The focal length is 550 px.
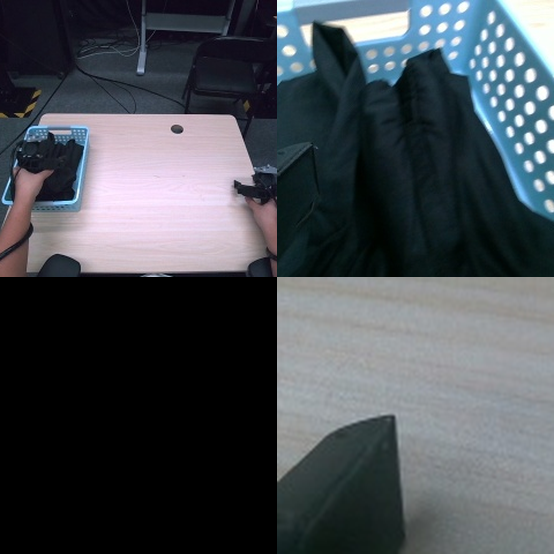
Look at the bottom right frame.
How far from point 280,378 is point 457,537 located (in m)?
0.055

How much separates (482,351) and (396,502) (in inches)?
1.90

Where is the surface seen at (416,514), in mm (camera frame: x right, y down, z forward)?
(1, 19, 109)

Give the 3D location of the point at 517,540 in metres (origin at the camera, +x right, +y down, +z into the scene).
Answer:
(0.019, 0.024, 0.102)

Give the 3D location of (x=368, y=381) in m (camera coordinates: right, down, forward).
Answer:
(-0.010, -0.008, 0.126)

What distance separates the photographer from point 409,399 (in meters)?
0.122

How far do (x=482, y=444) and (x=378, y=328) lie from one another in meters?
0.040

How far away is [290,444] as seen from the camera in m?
0.122

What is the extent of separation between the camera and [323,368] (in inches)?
5.12

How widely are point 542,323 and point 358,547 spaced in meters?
0.072

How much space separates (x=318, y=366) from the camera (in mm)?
131

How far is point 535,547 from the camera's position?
100 millimetres

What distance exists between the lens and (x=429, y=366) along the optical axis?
4.92 inches

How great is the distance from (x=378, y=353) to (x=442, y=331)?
1.5cm

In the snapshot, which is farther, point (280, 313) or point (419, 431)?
point (280, 313)

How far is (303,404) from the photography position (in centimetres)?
12.7

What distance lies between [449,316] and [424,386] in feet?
0.066

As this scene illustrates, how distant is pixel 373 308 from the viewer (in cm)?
13.7

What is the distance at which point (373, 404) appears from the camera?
0.123 meters
